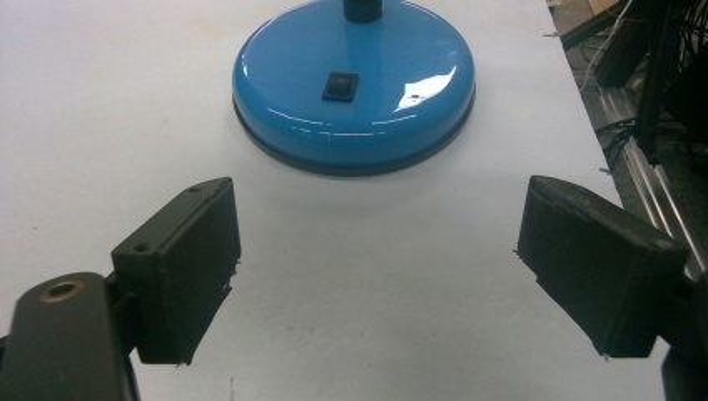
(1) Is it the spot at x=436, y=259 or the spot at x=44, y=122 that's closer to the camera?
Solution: I'd say the spot at x=436, y=259.
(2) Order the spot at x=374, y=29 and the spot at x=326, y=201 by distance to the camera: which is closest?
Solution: Pretty sure it's the spot at x=326, y=201.
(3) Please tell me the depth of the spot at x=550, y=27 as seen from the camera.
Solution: Somewhere near 260 millimeters.
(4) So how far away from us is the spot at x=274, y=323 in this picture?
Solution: About 142 millimeters.
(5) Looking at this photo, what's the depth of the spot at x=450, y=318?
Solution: I'd estimate 141 millimeters.
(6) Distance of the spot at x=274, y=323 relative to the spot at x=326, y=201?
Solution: They're about 61 millimeters apart.
